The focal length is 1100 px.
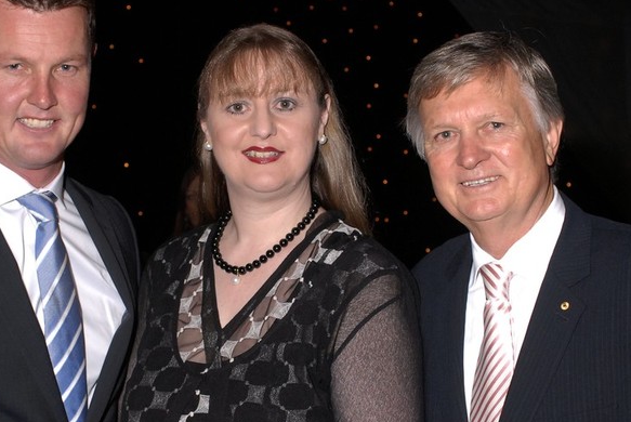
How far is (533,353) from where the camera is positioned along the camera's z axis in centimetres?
196

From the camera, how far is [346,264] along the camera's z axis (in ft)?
7.21

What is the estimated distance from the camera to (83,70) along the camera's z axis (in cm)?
226

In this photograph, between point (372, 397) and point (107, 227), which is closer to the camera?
point (372, 397)

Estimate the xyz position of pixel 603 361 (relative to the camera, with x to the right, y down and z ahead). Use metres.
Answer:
(0.50, 0.26, 1.92)

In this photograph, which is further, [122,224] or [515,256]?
[122,224]

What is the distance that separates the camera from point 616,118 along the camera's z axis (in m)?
9.03

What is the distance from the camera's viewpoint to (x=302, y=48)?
236cm

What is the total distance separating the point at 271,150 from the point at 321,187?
25cm

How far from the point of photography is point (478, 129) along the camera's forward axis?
84.3 inches

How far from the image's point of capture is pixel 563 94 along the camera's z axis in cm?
872

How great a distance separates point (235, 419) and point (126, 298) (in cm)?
39

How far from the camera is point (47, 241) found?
2167mm

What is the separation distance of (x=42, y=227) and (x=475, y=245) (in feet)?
2.84

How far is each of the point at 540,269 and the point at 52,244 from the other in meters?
0.95

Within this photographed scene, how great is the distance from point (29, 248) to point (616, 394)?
113 centimetres

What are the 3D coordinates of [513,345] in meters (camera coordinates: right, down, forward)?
(0.37, 0.25, 2.05)

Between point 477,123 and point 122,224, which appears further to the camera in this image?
point 122,224

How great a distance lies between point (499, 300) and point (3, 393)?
941mm

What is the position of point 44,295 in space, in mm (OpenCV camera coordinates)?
(-524, 164, 2107)

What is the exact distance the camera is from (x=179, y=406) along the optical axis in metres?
2.16
